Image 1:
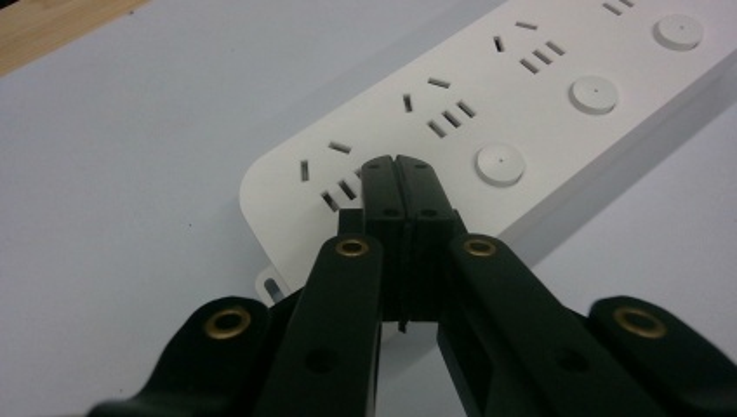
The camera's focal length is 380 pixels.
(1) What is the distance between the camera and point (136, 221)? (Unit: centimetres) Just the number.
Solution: 15.5
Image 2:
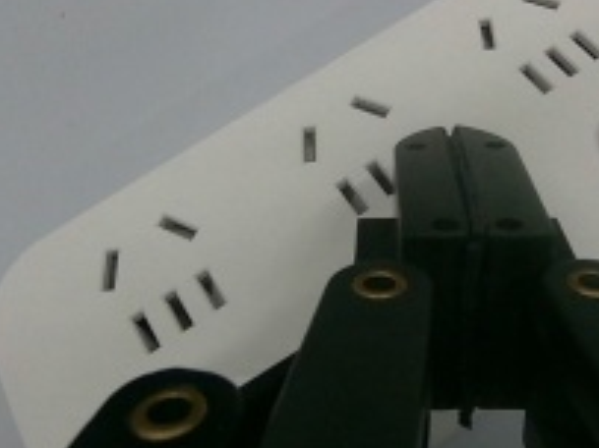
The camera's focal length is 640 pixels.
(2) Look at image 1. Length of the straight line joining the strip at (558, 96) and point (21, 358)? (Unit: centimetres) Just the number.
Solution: 21.0
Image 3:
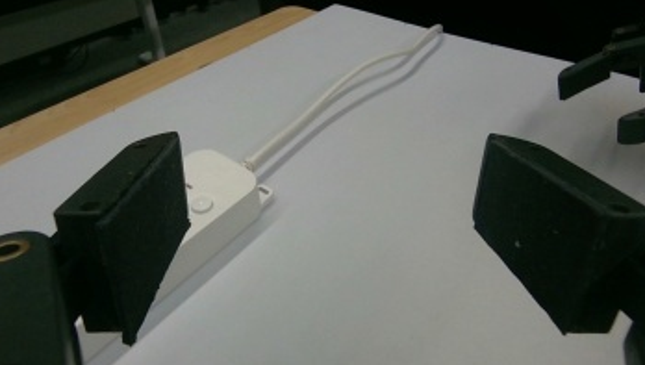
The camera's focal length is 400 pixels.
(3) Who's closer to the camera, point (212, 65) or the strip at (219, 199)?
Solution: strip at (219, 199)
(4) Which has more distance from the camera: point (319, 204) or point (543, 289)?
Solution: point (319, 204)
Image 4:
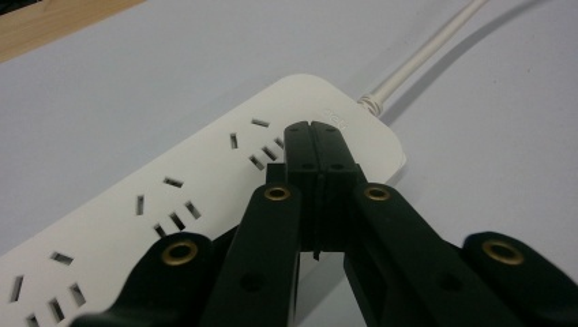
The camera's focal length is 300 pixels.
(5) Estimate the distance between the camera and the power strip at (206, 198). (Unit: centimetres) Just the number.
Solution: 10.8
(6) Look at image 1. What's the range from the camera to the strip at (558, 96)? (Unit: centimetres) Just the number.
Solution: 12.5
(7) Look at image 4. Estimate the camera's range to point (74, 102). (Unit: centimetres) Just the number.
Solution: 17.6
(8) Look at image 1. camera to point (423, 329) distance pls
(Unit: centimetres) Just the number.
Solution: 12.9
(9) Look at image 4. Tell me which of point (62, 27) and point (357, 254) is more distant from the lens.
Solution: point (62, 27)
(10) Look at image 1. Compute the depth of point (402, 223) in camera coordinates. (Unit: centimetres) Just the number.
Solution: 8.3
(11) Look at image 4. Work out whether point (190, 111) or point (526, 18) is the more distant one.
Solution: point (526, 18)
